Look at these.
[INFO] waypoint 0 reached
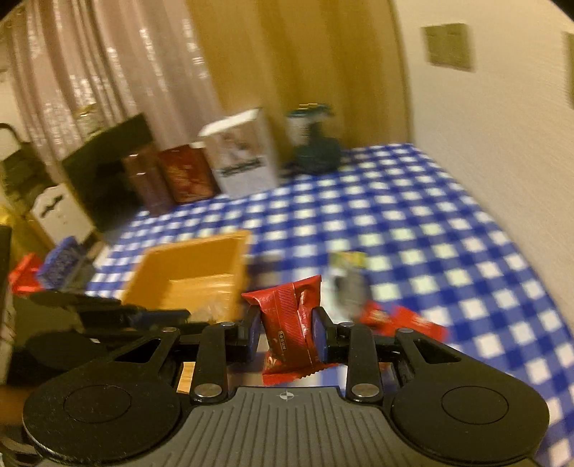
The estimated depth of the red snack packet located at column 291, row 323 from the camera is 0.141 m.
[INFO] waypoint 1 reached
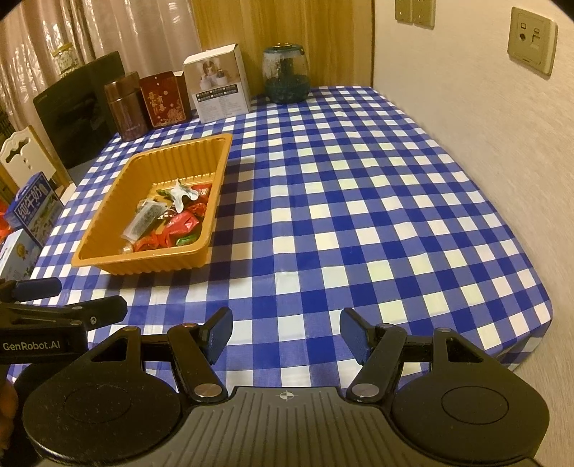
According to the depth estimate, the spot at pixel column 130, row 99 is 0.566 m from the camera.
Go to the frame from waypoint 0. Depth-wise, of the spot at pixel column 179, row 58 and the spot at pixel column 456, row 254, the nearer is the spot at pixel column 456, row 254.
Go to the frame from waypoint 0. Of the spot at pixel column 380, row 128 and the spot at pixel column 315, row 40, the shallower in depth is the spot at pixel column 315, row 40.
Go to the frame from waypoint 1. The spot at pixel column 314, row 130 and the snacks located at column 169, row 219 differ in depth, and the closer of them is the snacks located at column 169, row 219.
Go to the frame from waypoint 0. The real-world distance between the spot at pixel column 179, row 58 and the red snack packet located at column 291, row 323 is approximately 1.632 m.
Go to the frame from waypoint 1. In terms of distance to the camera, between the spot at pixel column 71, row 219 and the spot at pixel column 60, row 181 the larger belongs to the spot at pixel column 60, row 181.
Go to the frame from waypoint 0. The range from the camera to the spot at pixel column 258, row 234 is 0.513 m.
